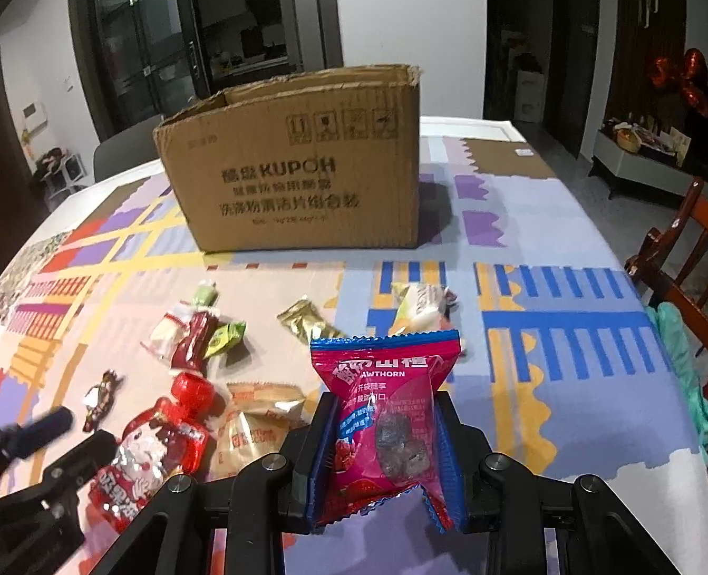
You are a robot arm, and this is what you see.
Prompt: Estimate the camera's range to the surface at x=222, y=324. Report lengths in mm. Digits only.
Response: 259

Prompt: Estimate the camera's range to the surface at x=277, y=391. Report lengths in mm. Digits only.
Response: 171

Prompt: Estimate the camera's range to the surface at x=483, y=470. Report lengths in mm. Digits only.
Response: 64

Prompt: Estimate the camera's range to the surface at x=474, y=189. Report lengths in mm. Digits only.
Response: 365

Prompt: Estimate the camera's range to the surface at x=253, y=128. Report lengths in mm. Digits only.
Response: 218

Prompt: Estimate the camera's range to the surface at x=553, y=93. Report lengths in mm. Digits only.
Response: 2376

